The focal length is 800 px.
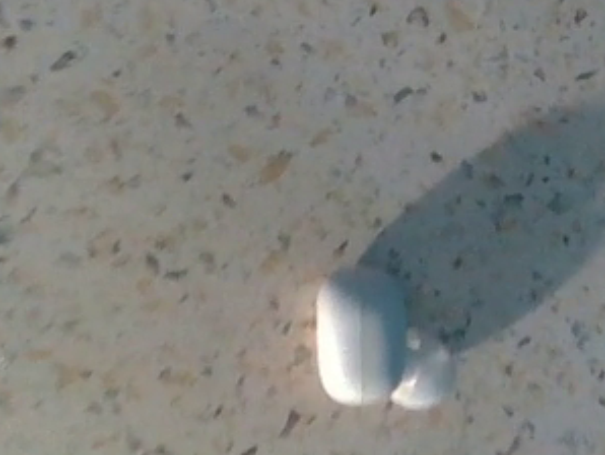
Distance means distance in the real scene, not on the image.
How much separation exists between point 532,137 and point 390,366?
46mm

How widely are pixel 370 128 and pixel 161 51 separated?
35 millimetres

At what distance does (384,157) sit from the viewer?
0.13 metres

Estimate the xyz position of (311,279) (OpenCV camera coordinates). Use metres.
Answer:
(0.002, 0.008, 0.131)

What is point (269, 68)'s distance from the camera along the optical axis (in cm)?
12.4

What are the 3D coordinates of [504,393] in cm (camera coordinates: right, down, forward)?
(3.6, 2.9, 13.9)

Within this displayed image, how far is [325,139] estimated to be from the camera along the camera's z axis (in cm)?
12.7

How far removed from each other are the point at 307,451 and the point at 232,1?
75mm

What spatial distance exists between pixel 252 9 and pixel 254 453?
0.237ft

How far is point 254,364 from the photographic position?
0.13m

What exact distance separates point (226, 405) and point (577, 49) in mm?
83

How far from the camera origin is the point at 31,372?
12.7 centimetres

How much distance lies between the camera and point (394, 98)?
5.03 inches

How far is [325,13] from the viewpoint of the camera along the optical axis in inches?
4.89

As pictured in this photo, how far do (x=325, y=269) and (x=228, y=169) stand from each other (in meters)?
0.02

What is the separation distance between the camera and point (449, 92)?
0.422 ft

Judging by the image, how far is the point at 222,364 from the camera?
0.430 ft

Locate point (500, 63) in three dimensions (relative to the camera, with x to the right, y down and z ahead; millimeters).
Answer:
(33, -27, 129)
